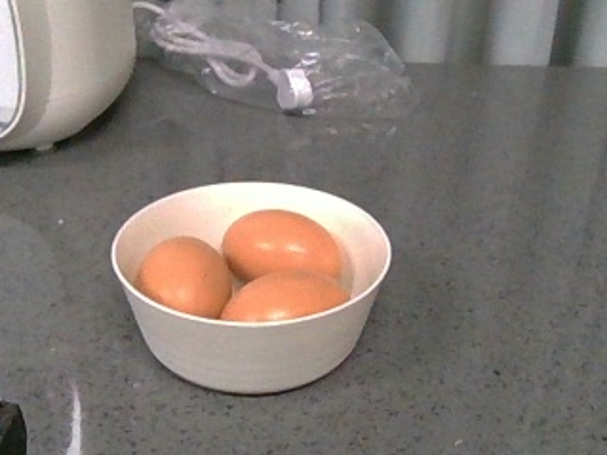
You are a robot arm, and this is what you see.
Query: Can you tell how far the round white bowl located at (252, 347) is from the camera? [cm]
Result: 28
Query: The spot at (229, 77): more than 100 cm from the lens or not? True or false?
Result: false
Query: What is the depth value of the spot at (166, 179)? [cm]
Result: 49
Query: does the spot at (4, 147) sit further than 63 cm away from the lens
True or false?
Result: false
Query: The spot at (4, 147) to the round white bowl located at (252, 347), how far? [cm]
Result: 29
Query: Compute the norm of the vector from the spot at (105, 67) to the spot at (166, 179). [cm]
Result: 10
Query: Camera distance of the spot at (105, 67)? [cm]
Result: 52
